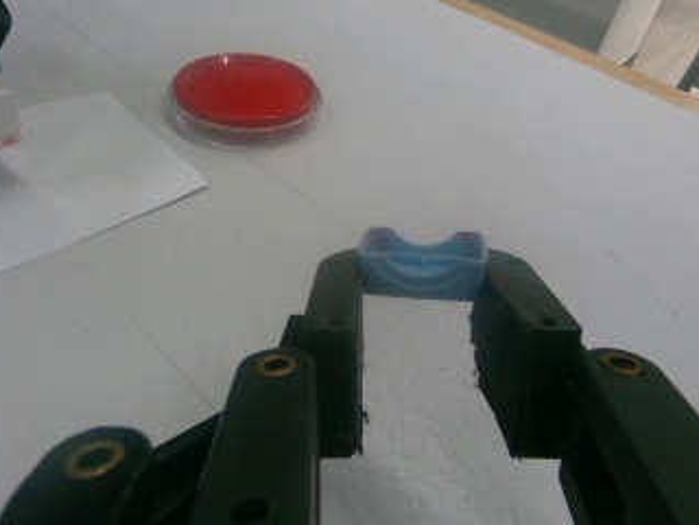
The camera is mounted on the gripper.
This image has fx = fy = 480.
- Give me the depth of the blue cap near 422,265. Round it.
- Approx. 10cm
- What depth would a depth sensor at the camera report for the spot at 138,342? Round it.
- Approx. 16cm
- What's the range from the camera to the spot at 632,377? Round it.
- Approx. 6cm
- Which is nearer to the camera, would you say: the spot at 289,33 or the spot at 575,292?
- The spot at 575,292
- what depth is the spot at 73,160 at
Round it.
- Approx. 22cm
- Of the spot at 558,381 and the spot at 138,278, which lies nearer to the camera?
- The spot at 558,381
